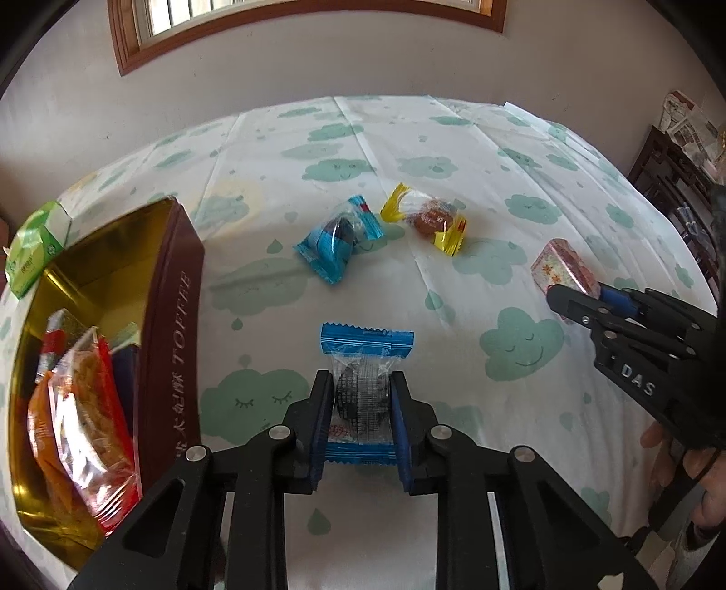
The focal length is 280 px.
depth of pixel (388,260)
Use a full sentence.
The estimated depth of pixel (388,260) from the camera is 18.1 cm.
With pixel (277,444) as zero, what's the depth of pixel (272,371)? Use a full sentence.
Pixel (272,371) is more remote from the camera than pixel (277,444) by 7.0 cm.
How far into the scene is pixel (367,495), counting from the camera? Use a full sentence.
In this image, the depth of pixel (367,495) is roughly 10.9 cm.
Estimate the distance that separates pixel (232,348) and pixel (528,346). Use a full sentence.
The direct distance between pixel (232,348) and pixel (528,346) works out to 17.7 cm.
Please report the distance between the lens and pixel (528,346). Use a full sentence.
The estimated depth of pixel (528,346) from the camera is 14.8 cm.
Measure the straight-line distance from pixel (388,260) to pixel (471,414). Use a full sentence.
Taking depth into account, pixel (388,260) and pixel (471,414) are 10.8 cm apart.
What's the distance from my viewpoint to pixel (232,348)? Use a full sentence.
The depth of pixel (232,348) is 14.8 cm.
how far away is pixel (471,414) from the camera in this shot
Use a full sentence.
Pixel (471,414) lies at roughly 12.9 cm from the camera.
